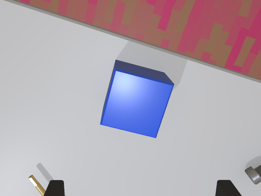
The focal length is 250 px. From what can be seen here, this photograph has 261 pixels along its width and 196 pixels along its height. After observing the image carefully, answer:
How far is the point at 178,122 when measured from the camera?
0.231 metres

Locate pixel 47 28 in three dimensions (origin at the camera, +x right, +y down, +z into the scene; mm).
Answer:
(-67, -56, 201)

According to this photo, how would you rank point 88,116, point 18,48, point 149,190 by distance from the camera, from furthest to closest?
1. point 149,190
2. point 88,116
3. point 18,48

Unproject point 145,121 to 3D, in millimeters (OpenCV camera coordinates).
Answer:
(11, 17, 183)

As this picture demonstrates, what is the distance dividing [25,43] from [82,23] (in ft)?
0.162

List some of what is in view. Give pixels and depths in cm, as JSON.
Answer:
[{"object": "block", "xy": [136, 99], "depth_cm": 17.7}]

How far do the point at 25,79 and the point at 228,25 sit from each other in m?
0.741

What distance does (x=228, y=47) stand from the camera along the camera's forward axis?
821 mm

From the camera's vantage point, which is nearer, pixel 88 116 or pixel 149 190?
pixel 88 116

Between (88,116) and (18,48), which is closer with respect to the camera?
(18,48)

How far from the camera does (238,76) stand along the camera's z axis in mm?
220

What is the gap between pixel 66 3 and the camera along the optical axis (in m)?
0.760

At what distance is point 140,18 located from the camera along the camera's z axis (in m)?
0.783

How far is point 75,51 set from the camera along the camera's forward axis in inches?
8.17

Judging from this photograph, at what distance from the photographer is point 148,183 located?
249 mm

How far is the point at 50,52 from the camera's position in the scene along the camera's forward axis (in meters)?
0.207

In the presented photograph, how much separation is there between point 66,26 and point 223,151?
0.182 meters

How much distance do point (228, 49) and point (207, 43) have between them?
7.3cm
